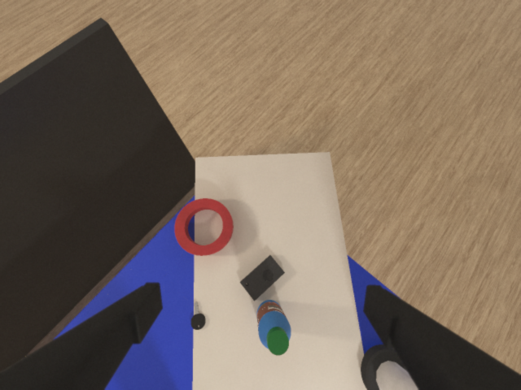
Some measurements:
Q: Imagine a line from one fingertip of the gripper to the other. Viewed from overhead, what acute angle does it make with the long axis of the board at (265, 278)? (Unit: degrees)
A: Approximately 41°.
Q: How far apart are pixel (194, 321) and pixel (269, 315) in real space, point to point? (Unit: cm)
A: Approximately 16.2 centimeters.
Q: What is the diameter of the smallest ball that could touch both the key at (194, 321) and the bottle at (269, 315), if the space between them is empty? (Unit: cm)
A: Approximately 9.8 centimeters.
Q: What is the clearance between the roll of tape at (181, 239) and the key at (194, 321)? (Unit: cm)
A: Approximately 8.6 centimeters.
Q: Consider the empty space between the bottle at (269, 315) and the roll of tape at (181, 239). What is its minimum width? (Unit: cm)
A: Approximately 13.1 centimeters.
